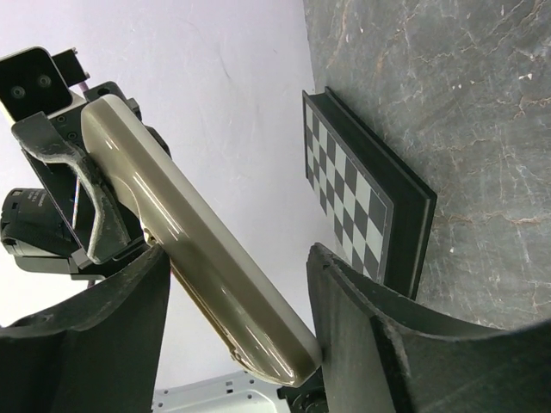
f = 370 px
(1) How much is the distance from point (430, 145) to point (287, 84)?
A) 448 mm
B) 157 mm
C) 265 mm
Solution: A) 448 mm
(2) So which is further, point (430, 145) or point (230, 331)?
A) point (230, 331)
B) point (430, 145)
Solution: B) point (430, 145)
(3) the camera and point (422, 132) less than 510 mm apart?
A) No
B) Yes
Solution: B) Yes
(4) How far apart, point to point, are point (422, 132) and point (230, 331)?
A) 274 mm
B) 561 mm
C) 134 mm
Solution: A) 274 mm
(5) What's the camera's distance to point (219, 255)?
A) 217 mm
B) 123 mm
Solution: B) 123 mm
